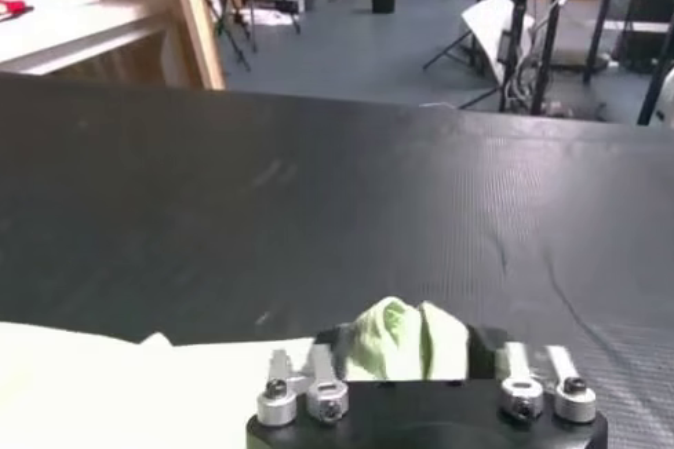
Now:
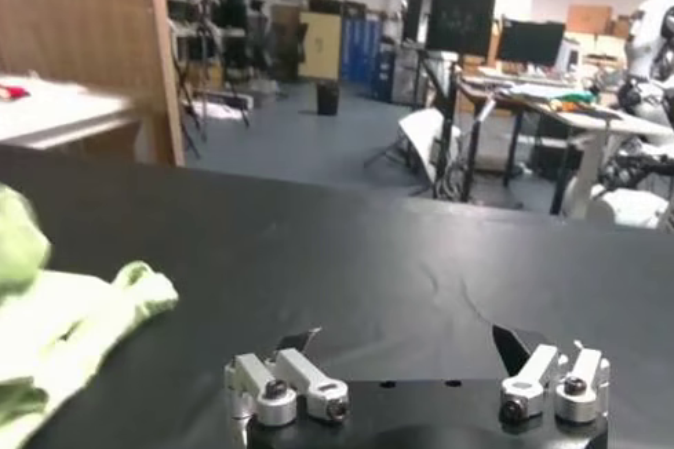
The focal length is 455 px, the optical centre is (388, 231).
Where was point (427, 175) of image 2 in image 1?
[495, 76]
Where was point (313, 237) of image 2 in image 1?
[331, 181]
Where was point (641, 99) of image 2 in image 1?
out of view
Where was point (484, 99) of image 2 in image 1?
out of view
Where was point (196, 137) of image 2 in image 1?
[246, 48]
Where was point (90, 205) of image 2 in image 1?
[52, 147]
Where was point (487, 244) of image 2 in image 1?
[584, 181]
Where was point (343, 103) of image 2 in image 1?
out of view
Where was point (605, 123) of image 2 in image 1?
out of view
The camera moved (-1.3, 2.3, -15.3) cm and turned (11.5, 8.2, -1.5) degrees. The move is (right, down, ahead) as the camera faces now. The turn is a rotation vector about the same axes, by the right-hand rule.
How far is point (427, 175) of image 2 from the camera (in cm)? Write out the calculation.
Same point in image 1: (495, 76)
Lens distortion: small
Corrected for the turn = (495, 76) rotated by (-11.5, -8.2, 1.5) degrees = (427, 177)
Shift in y = 177 - 175 = 2 px, too small to triangulate
Depth by eye ≈ 327.7 cm
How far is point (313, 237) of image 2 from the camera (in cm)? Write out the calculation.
Same point in image 1: (331, 181)
Lens distortion: small
Corrected for the turn = (331, 181) rotated by (-11.5, -8.2, 1.5) degrees = (263, 270)
Shift in x = 263 - 313 = -50 px
Pixels from centre = 263 - 388 = -125 px
Depth = (focal length · move right - pixels from centre · move ahead) / shift = (455 · (-1.3) - (-125) · (-15.3)) / (-50) = (-591.5 - 1912.5) / (-50) = -2504 / (-50) = 50.1 cm
